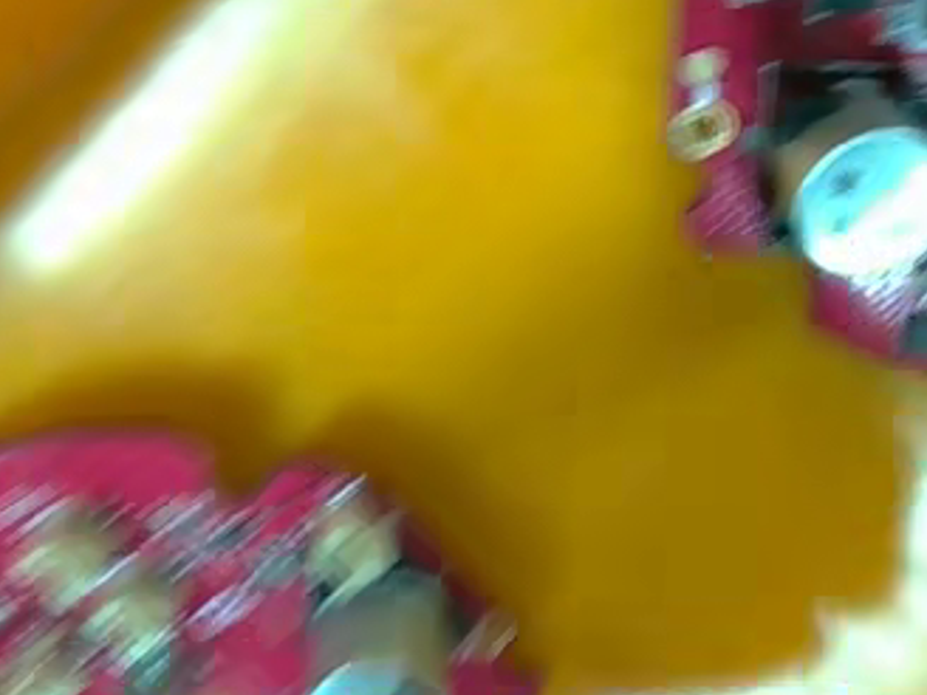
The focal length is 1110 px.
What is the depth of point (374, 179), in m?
0.125
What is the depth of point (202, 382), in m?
0.134
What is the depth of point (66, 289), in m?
0.129
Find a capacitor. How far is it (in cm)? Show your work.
Location: (863, 190)
Edge pixels: (820, 122), (914, 263)
Span in pixels = sqrt((914 - 820)^2 + (263 - 122)^2) = 169 px
Physical span: about 1.7 cm
Distance = focal length * physical span / span in pixels = 1110 * 1.7 / 169 = 11.2 cm
